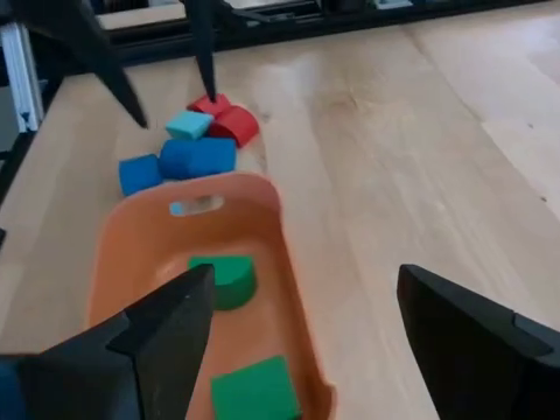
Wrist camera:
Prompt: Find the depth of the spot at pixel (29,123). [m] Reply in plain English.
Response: Approximately 0.382 m.

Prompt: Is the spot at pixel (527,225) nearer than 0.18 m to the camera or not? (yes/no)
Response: No

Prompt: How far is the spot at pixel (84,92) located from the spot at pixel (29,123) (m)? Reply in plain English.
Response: The distance is about 0.072 m.

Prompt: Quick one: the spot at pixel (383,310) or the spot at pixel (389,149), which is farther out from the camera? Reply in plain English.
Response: Probably the spot at pixel (389,149).

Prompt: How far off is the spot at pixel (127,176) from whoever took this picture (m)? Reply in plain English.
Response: 0.295 m.

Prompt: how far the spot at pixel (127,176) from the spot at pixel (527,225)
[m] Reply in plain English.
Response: ~0.290 m

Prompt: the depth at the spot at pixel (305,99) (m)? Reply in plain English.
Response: About 0.377 m.

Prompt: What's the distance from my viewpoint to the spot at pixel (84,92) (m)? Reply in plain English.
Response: Looks like 0.427 m.

